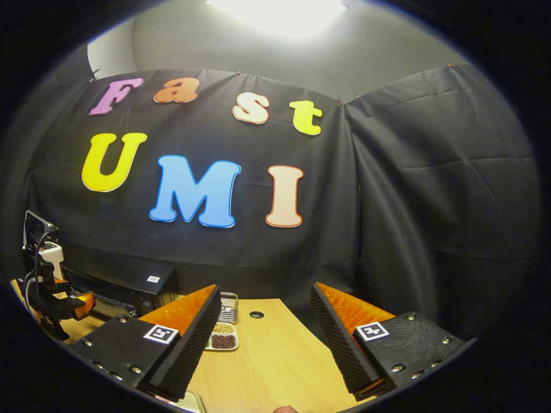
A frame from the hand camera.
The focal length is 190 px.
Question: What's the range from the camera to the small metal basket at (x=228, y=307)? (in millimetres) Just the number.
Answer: 568

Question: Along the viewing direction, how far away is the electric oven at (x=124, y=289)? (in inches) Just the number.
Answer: 13.1

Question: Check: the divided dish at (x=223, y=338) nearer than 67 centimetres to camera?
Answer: yes

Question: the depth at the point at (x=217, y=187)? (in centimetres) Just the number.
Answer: 79.1

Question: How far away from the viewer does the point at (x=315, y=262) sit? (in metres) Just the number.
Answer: 0.881

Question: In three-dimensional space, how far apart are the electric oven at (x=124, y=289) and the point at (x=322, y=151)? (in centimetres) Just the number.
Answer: 115.1

